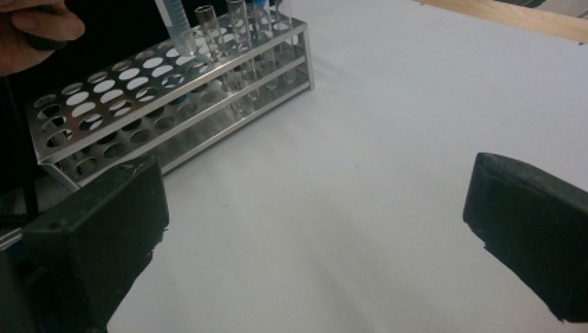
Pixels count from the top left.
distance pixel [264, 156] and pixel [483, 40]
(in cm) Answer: Measured point to point, pixel [264, 156] and pixel [483, 40] are 28.9 cm apart.
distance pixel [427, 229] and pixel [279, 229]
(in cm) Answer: Measured point to point, pixel [427, 229] and pixel [279, 229] are 10.4 cm apart.
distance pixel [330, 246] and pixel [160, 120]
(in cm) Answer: Measured point to point, pixel [330, 246] and pixel [160, 120] are 18.1 cm apart.
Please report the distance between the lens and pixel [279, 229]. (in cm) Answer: From the viewpoint of this photo, pixel [279, 229] is 22.4 cm away.
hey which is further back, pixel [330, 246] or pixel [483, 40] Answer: Measured from the camera, the farther of pixel [330, 246] and pixel [483, 40] is pixel [483, 40].
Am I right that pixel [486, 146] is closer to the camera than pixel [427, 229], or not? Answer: No
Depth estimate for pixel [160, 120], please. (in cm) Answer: The range from the camera to pixel [160, 120] is 26.4 cm.
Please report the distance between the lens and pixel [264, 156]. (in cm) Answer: From the lens, pixel [264, 156] is about 27.7 cm away.
